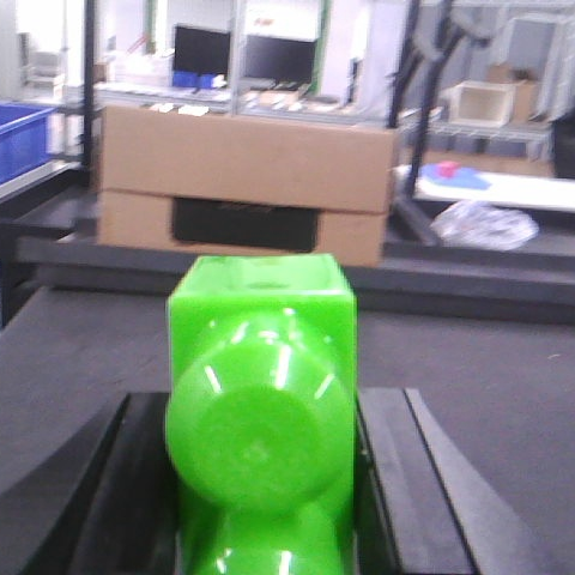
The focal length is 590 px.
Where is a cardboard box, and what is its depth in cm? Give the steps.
Position in the image: (210, 185)
Edges: (102, 175), (389, 198)
Span in pixels = √((389 - 102)² + (198 - 175)²) = 288 px
True span ≈ 45.2 cm
Depth = focal length · true span / span in pixels = 590 · 45.2 / 288 = 92.6 cm
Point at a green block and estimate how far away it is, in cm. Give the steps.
Position in the image: (260, 422)
Edges: (168, 415), (353, 415)
Span in pixels = 353 - 168 = 185 px
True span ≈ 2.9 cm
Depth = focal length · true span / span in pixels = 590 · 2.9 / 185 = 9.2 cm
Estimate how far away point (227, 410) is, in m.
0.086
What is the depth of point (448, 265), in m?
1.191
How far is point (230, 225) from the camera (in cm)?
94.2
